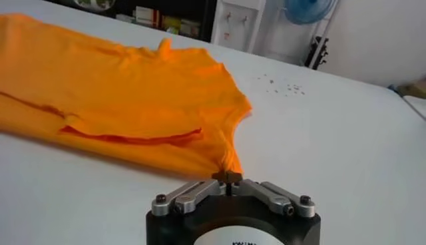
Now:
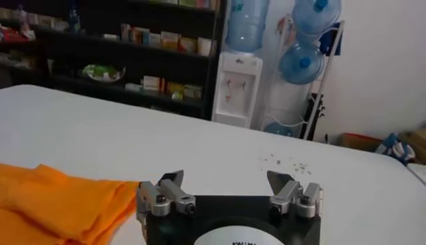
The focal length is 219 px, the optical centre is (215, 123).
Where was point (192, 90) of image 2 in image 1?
[188, 26]
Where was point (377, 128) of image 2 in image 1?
[378, 79]
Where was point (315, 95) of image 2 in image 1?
[319, 39]
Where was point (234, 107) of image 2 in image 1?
[233, 44]
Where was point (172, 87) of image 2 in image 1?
[167, 22]
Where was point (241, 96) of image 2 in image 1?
[241, 34]
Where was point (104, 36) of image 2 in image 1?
out of view
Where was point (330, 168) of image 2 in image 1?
[325, 92]
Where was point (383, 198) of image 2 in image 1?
[374, 119]
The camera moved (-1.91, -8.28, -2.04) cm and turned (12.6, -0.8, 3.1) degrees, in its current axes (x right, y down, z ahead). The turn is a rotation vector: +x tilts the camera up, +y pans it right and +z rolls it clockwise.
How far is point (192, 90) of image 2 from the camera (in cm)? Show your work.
Match in image 1: (188, 26)
Lens distortion: small
Corrected for the turn = (188, 26) rotated by (-12.6, 0.8, -3.1) degrees = (189, 81)
Disparity in y = 81 - 90 = -9 px, too small to triangulate
Depth ≈ 188.9 cm
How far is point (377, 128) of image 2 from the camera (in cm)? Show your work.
Match in image 1: (378, 79)
Lens distortion: small
Corrected for the turn = (378, 79) rotated by (-12.6, 0.8, -3.1) degrees = (378, 119)
Disparity in y = 119 - 128 = -9 px, too small to triangulate
Depth ≈ 190.2 cm
